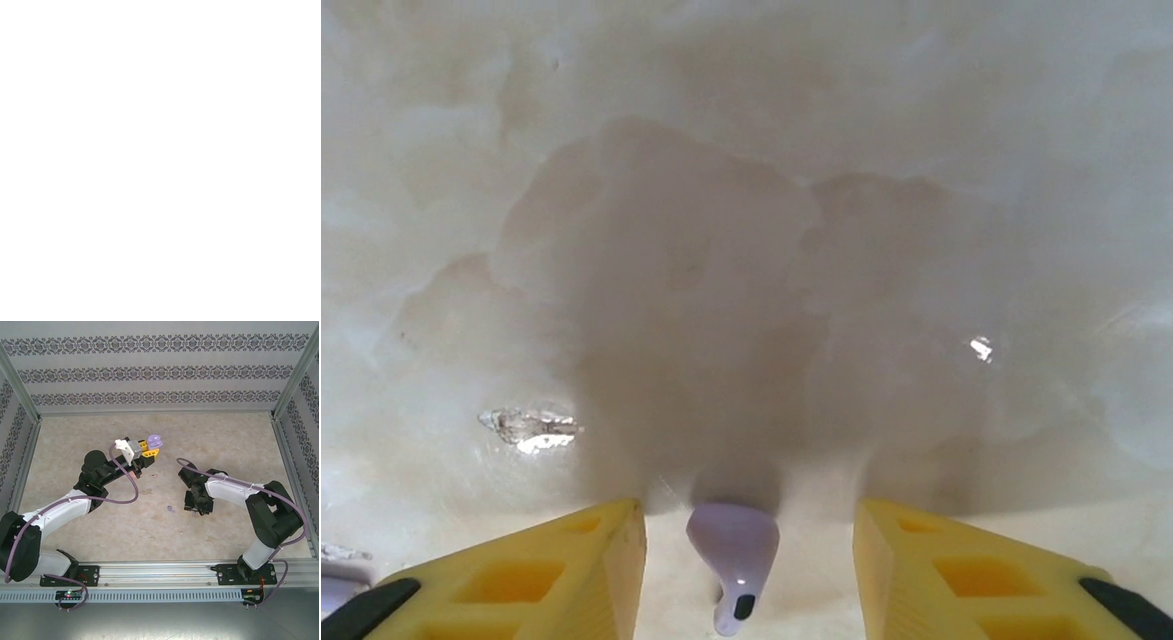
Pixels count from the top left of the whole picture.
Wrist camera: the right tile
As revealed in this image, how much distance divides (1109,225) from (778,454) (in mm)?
63

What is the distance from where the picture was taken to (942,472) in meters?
0.093

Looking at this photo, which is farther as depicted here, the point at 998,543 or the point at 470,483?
the point at 470,483

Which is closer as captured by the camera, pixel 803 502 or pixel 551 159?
pixel 551 159

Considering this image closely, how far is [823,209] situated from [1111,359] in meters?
0.053

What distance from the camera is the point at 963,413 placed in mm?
89

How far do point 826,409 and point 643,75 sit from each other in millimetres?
59

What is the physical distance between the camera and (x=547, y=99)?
0.237 feet

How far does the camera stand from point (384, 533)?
0.102 metres

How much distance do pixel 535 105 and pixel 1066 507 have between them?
0.111m

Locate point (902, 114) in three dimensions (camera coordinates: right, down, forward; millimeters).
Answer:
(21, -29, 72)

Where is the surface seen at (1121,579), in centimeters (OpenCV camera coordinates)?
(7.3, 4.9, 10.1)

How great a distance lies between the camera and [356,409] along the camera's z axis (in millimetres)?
92

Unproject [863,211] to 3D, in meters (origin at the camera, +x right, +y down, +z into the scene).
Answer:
(0.017, -0.017, 0.077)

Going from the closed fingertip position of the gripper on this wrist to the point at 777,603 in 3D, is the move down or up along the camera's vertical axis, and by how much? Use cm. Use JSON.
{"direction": "down", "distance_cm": 2.1}

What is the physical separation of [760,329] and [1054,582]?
51 mm

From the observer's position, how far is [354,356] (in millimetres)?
88

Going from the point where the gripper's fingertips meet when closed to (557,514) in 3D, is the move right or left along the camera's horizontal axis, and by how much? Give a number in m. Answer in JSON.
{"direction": "left", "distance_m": 0.037}

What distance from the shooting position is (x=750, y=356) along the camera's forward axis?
8.6cm

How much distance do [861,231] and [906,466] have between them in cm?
4.3

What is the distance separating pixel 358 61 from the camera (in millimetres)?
71

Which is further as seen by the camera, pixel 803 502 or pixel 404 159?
pixel 803 502

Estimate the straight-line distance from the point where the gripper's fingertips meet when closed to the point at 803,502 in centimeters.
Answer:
1.1

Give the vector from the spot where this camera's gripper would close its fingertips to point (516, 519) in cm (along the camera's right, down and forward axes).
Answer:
(-4.5, 0.2, 0.6)

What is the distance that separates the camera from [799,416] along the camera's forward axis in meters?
0.090
